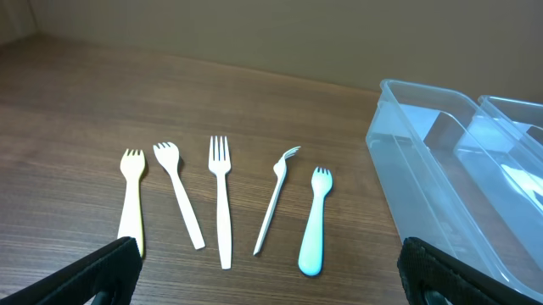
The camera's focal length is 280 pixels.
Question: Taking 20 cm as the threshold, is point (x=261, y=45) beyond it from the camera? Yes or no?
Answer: Yes

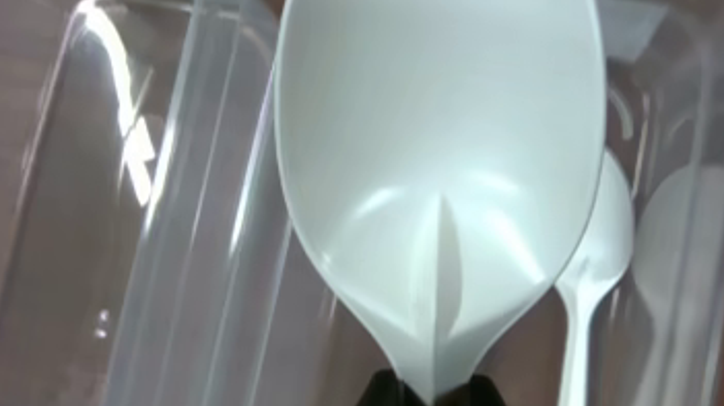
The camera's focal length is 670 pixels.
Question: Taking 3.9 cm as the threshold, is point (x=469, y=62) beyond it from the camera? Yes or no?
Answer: Yes

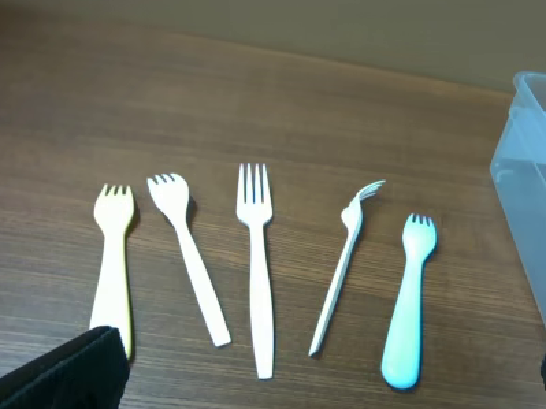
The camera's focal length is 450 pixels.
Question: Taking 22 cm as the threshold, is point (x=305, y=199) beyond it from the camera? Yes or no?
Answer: Yes

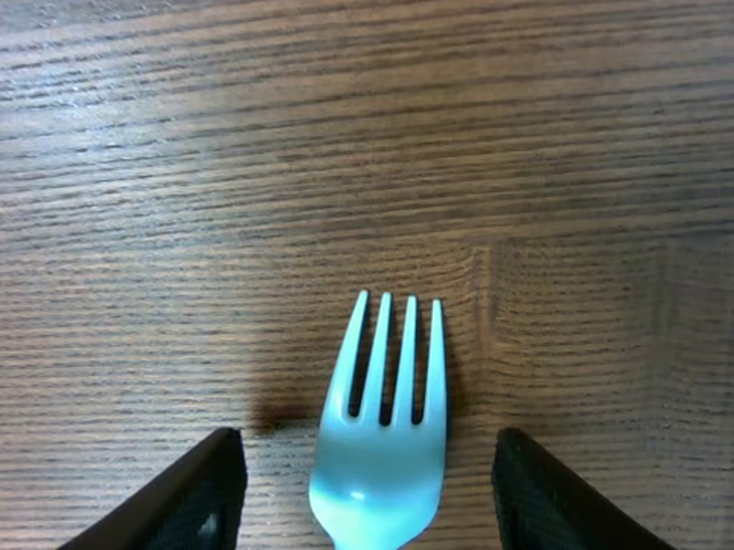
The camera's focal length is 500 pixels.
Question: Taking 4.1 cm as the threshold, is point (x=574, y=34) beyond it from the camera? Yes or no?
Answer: Yes

